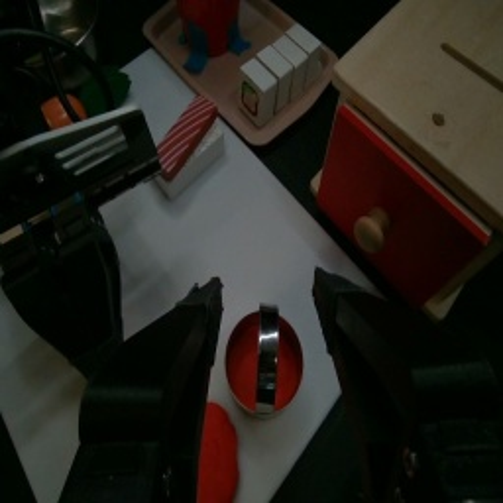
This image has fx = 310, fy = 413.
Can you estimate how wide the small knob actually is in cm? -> 2.2 cm.
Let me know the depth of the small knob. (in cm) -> 22.5 cm.
